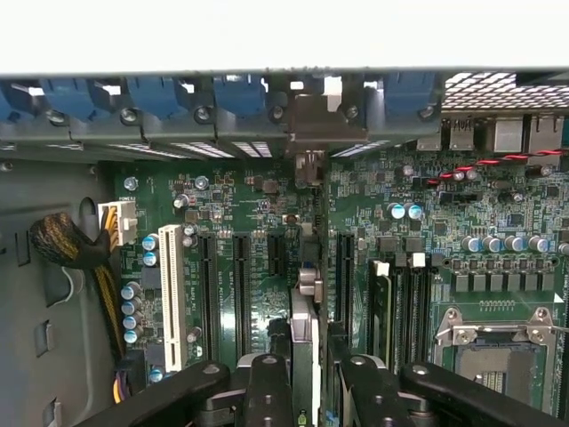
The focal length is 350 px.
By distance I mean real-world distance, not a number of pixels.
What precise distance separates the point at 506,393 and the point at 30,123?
0.919 feet

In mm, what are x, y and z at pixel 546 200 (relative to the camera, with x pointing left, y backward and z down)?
(-157, -207, -10)

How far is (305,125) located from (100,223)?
5.29 inches

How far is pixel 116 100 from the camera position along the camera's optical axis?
9.2 cm

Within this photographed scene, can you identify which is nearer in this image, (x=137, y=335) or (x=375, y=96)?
(x=375, y=96)

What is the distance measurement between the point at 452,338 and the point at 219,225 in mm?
157

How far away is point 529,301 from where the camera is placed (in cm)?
21.3

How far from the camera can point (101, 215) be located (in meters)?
0.181

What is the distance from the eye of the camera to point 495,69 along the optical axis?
0.056 meters

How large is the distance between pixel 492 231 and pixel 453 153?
0.053m

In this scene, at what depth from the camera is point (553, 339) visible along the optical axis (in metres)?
0.215

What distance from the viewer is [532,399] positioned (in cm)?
22.0

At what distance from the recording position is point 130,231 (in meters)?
0.196

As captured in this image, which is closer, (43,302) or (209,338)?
(43,302)

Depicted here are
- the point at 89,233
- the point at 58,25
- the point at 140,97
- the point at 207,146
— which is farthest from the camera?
the point at 89,233

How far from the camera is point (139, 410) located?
0.258ft

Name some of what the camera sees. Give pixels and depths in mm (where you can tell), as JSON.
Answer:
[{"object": "gpu", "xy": [306, 329]}, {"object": "motherboard", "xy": [266, 302], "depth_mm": 212}]

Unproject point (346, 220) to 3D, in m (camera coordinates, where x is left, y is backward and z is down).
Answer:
(-0.037, -0.207, 0.001)
